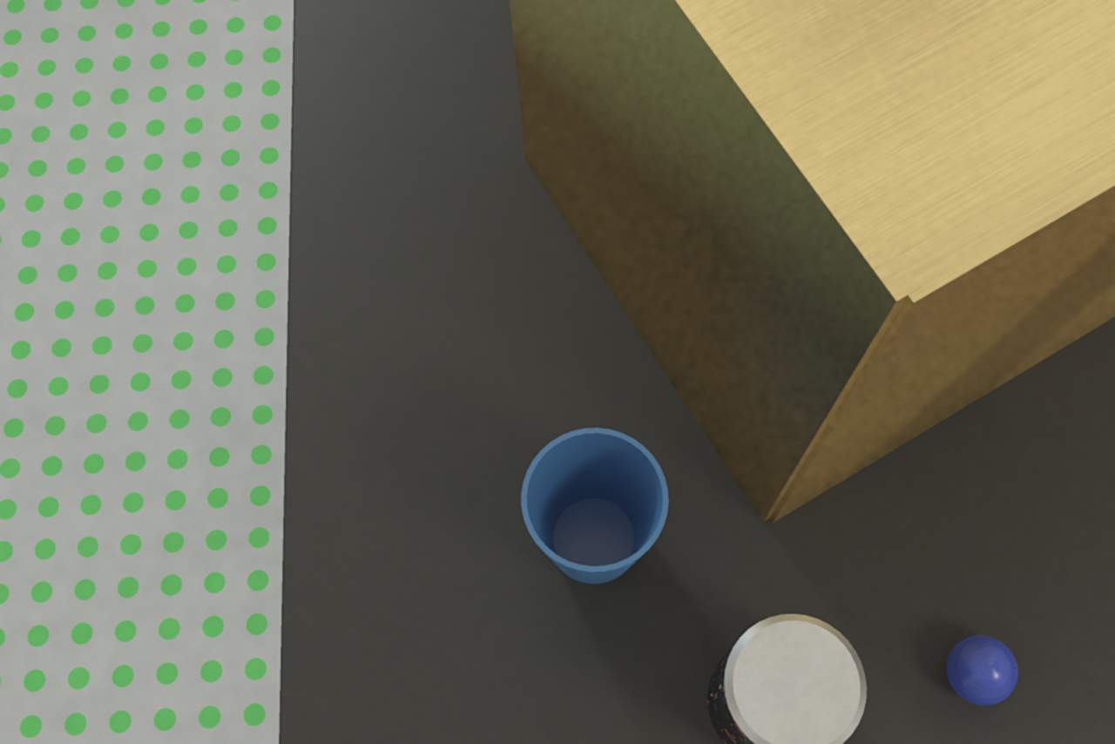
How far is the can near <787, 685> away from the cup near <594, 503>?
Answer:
18.9 cm
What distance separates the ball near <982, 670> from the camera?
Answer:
73.7 cm
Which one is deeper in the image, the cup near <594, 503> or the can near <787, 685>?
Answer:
the cup
